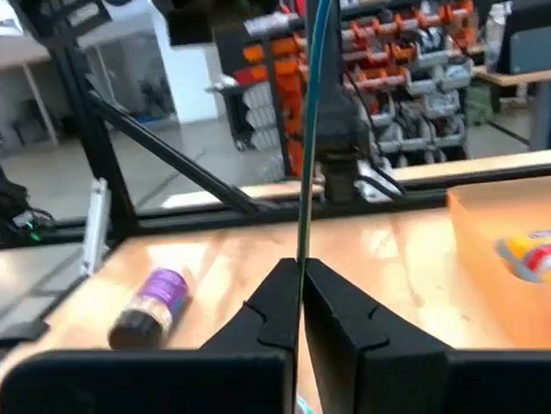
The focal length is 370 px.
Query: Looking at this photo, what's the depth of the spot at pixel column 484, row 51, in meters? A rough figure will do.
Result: approx. 2.05 m
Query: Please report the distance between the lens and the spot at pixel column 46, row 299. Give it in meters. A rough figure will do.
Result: approx. 2.15 m
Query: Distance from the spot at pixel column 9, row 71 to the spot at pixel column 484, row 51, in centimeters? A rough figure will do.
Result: approx. 540 cm
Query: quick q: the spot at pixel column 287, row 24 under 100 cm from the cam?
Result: no
